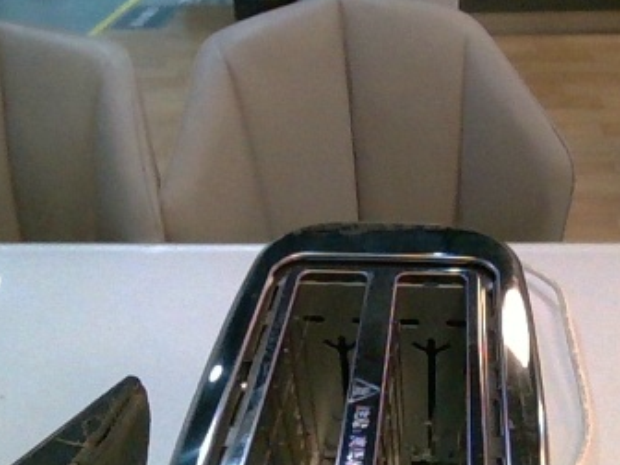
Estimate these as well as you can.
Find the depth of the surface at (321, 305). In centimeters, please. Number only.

39.9

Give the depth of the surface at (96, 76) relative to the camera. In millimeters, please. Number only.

856

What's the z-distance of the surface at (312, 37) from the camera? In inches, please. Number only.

35.1

